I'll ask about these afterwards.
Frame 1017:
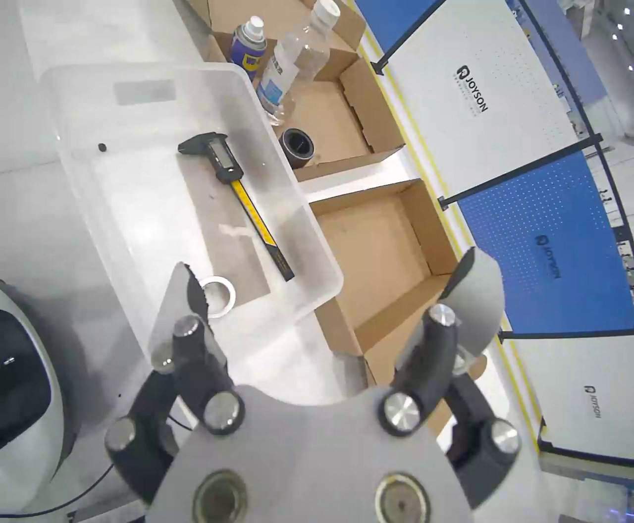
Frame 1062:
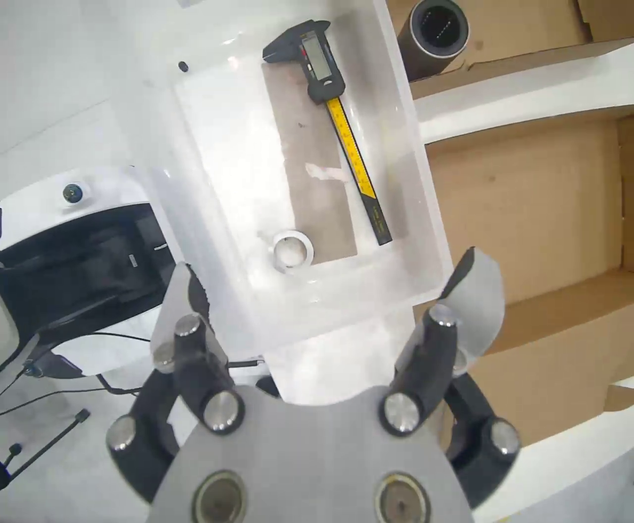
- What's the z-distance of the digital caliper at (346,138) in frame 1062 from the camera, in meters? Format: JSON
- {"value_m": 0.24}
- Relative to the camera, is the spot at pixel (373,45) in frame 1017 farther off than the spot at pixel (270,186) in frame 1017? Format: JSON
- {"value": true}
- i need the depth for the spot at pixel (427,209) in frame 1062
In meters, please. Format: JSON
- {"value_m": 0.18}
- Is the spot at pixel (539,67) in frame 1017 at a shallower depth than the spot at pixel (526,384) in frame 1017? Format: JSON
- {"value": true}
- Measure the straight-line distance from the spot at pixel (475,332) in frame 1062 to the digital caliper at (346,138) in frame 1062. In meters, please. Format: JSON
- {"value_m": 0.22}
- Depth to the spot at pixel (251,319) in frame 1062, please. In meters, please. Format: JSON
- {"value_m": 0.28}
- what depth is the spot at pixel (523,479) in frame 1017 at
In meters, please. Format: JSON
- {"value_m": 1.96}
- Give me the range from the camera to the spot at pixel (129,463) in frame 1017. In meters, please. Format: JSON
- {"value_m": 0.06}
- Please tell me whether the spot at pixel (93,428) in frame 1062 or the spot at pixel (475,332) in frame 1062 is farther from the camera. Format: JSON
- {"value": "spot at pixel (93,428) in frame 1062"}
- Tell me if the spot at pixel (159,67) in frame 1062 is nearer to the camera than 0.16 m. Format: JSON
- {"value": false}
